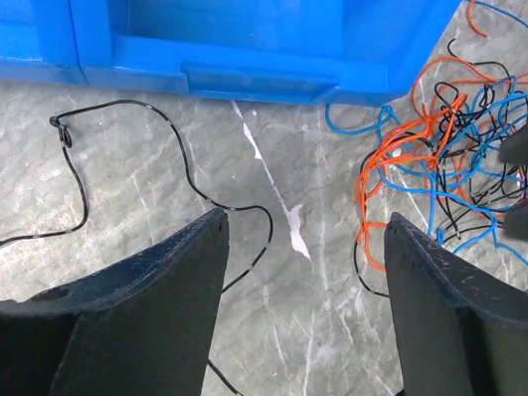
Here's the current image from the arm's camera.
How far ahead of the fingertips, along the gripper's axis, is the blue bin at pixel x=264, y=14?
(A) 7.1 centimetres (B) 15.3 centimetres
Answer: B
What's the horizontal offset of the blue bin at pixel x=264, y=14 from the tool tip in this view?
(A) 3.1 centimetres right (B) 3.1 centimetres left
Answer: B
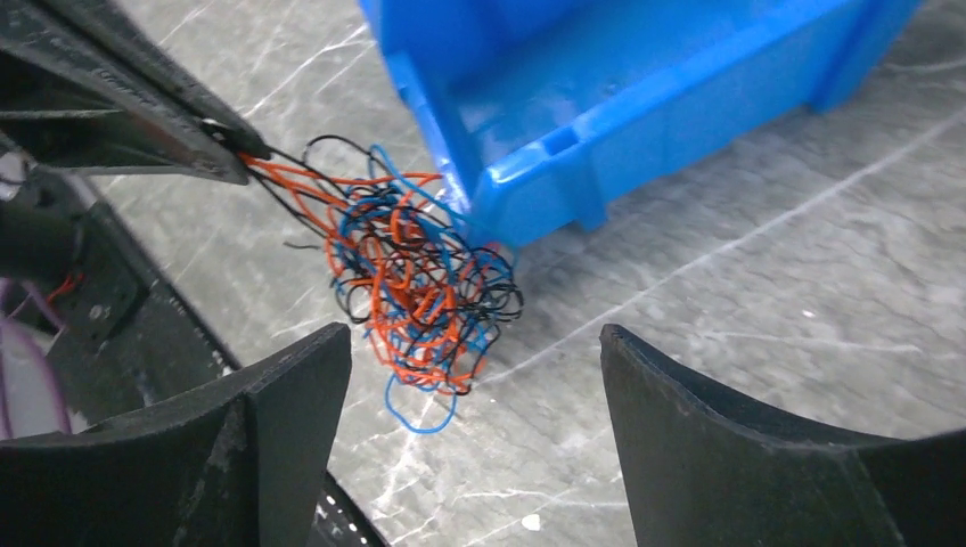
How far ahead of the fingertips, along the gripper's axis, is the blue bin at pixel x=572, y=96?
(A) 11.6 centimetres (B) 20.0 centimetres (C) 34.3 centimetres
Answer: B
What's the horizontal offset of the blue bin from the tool tip in this view?
(A) 5.5 centimetres right (B) 5.5 centimetres left
Answer: A
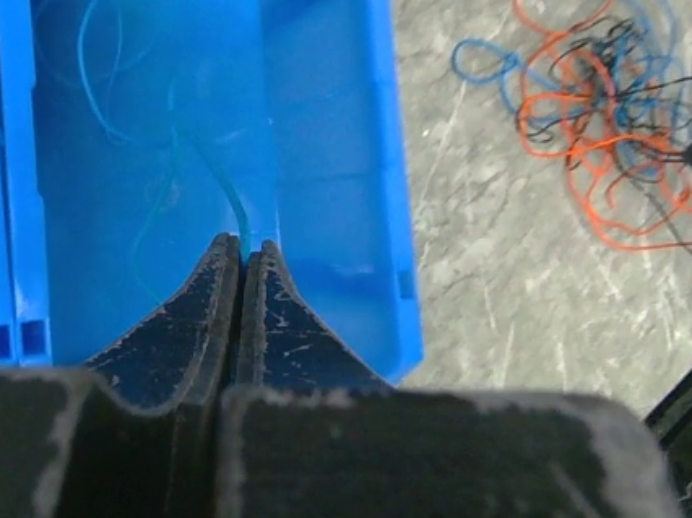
How far ahead of the fingertips, along the gripper's axis, is the blue bin at pixel x=197, y=47?
(A) 37.4 centimetres (B) 20.2 centimetres
Answer: B
What's the horizontal offset of the blue bin at pixel x=197, y=47 from the tool tip in this view?
(A) 3.9 centimetres left (B) 3.9 centimetres right
Answer: A
